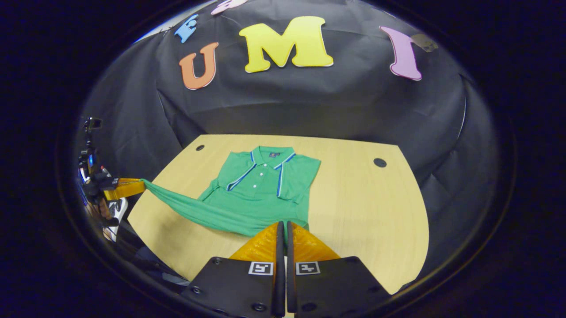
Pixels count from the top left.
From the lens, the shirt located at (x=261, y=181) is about 45.3 cm away.
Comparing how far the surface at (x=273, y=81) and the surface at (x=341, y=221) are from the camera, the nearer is the surface at (x=341, y=221).
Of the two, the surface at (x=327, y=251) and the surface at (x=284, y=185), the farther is the surface at (x=284, y=185).
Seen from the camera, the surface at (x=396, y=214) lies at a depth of 27.9 cm.
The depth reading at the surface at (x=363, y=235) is 26.3 cm.
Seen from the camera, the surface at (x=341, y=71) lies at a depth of 37.8 cm.
